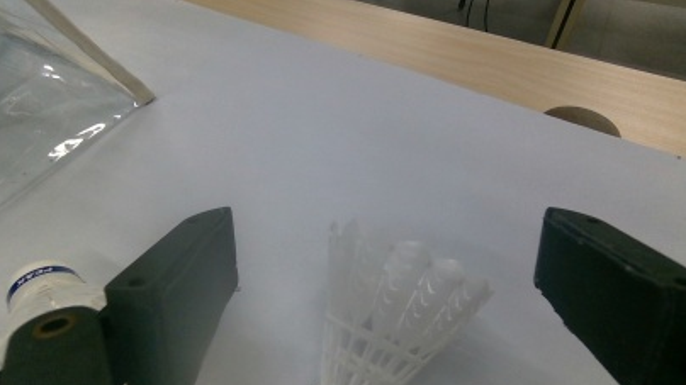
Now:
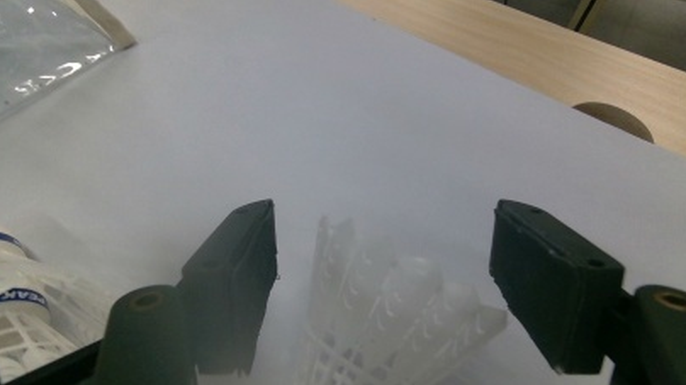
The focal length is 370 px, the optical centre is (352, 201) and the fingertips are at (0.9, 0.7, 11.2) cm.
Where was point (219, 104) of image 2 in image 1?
[233, 141]
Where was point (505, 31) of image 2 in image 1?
[477, 52]
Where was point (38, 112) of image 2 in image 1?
[77, 167]
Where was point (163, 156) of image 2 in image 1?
[189, 191]
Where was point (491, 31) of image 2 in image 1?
[465, 53]
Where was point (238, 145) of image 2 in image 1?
[253, 175]
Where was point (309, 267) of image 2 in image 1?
[324, 269]
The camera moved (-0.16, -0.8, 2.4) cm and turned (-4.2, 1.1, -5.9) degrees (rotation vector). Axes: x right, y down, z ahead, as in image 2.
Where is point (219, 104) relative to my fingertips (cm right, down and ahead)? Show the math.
In image 1: (233, 141)
Lens distortion: small, but there's too little parallax to triangulate reliably
Depth ≈ 19.7 cm
Right of the camera = (x - centre x) * depth / focal length = (219 - 352) * 19.7 / 370 = -7.1 cm
Down from the camera = (y - centre y) * depth / focal length = (104 - 201) * 19.7 / 370 = -5.2 cm
Offset = (right, down, depth) - fingertips = (-7.1, -5.2, 19.7) - (0.9, 0.7, 11.2) = (-8.0, -5.9, 8.5) cm
Would closing now pinch that exact spot? no
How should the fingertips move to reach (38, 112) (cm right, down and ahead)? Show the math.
In image 1: (77, 167)
Lens distortion: small
Without the rotation = (77, 167) rotated by (4.2, -1.1, 5.9) degrees = (69, 109)
Shift in x = 69 - 38 = 31 px
Pixels from centre = 69 - 352 = -283 px
Depth = (focal length * move right - pixels from centre * move ahead) / shift = (370 * (-0.16) - (-283) * 2.4) / 31 = (-59.2 - (-679.2)) / 31 = 620 / 31 = 20.0 cm
Right of the camera ≈ -17.2 cm
Down from the camera ≈ -4.8 cm
Offset = (right, down, depth) - fingertips = (-17.2, -4.8, 20.0) - (0.9, 0.7, 11.2) = (-18.1, -5.5, 8.8) cm
Would closing now pinch that exact spot? no
